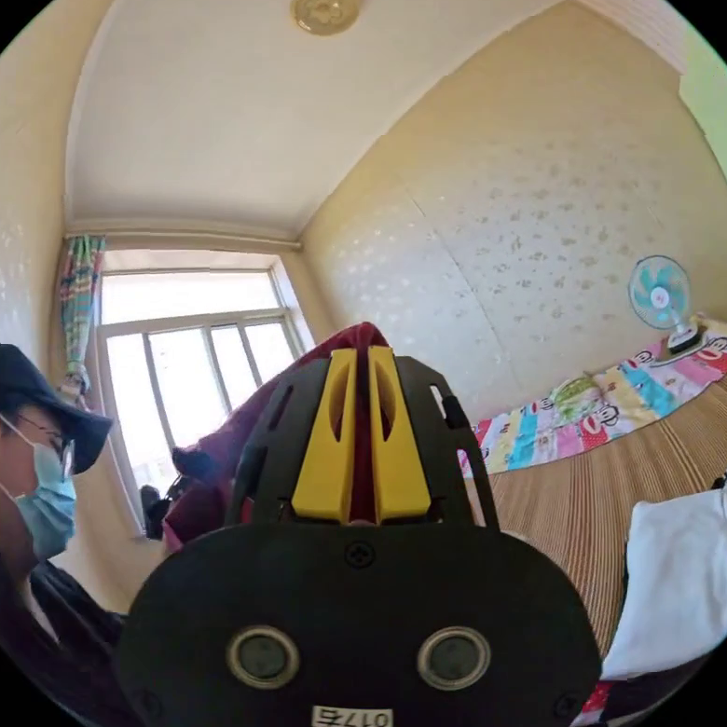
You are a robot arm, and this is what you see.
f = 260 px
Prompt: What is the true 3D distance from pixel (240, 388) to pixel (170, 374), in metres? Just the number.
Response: 0.65

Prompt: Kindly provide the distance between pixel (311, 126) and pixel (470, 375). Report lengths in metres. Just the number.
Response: 2.43

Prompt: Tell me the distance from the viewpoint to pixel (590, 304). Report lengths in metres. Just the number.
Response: 1.28

